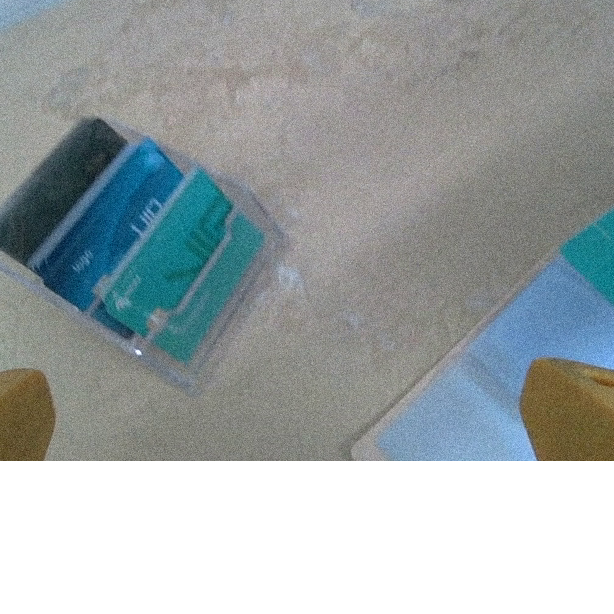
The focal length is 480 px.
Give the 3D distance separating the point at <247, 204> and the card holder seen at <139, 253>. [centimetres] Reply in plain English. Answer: My estimate is 6.5 centimeters.
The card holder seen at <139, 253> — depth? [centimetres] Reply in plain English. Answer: The camera is 23.6 centimeters from the card holder seen at <139, 253>.
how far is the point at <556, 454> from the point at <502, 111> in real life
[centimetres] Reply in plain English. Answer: About 27.8 centimeters.
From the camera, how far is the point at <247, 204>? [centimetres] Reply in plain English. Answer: About 26.5 centimeters.
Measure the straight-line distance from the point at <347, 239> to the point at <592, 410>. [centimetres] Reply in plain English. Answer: Somewhere around 21.3 centimeters.
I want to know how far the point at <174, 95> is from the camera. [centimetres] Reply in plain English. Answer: 37.1 centimeters, roughly.
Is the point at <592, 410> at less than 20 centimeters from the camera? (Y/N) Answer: Y
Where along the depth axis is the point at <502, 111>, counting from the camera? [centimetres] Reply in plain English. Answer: Somewhere near 32.4 centimeters.
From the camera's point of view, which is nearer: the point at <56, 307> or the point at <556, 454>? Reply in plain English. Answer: The point at <556, 454> sits closer.
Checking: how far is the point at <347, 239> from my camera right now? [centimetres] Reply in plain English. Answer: The depth is 28.9 centimeters.
